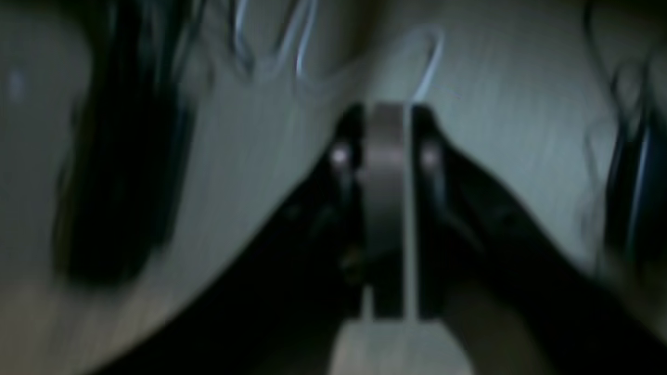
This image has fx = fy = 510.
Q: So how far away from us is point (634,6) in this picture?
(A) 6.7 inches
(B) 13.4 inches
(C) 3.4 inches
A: B
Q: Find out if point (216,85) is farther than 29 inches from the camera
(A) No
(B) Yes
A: A
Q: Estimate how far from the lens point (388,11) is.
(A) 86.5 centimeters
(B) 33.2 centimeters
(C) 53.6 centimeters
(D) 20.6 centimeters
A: B
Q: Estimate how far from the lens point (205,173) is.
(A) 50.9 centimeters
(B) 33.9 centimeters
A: B
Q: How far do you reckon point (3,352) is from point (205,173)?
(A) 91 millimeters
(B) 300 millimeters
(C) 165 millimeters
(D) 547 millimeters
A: C
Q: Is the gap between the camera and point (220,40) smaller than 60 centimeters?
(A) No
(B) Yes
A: B
